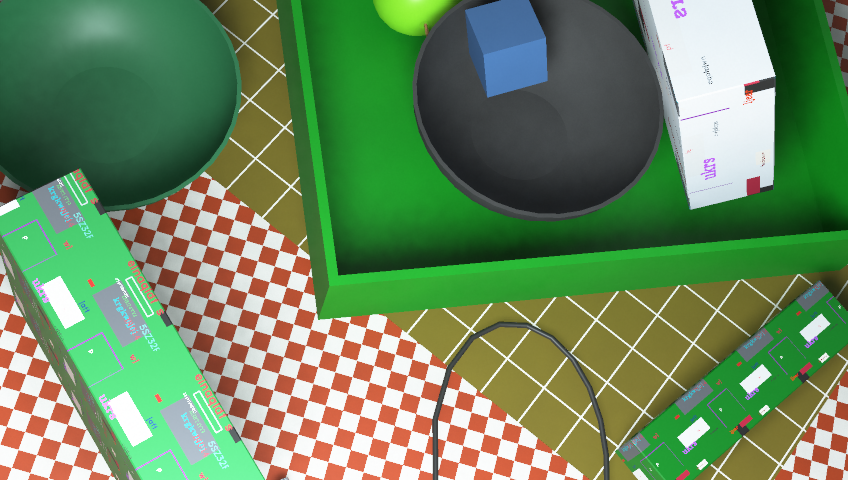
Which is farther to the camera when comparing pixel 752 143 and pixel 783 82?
pixel 783 82

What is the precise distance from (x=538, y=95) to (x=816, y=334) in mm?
270

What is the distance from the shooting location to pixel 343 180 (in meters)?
1.05

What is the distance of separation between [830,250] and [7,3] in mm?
607

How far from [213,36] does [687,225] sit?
37.7 centimetres

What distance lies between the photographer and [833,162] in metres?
1.08

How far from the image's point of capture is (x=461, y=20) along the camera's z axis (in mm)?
1053

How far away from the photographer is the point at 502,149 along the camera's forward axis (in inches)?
42.29

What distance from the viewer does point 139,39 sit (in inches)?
41.33

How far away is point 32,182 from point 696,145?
0.45 meters

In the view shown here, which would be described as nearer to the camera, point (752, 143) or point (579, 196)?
point (752, 143)

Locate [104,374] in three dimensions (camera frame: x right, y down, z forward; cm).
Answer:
(-17.7, 7.4, 79.8)

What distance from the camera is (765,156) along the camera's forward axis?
3.270ft

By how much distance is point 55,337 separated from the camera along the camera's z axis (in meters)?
0.83

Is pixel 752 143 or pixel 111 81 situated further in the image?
pixel 111 81

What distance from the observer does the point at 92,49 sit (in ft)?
3.44

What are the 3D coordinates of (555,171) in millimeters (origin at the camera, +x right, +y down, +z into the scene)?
(98, -51, 1075)
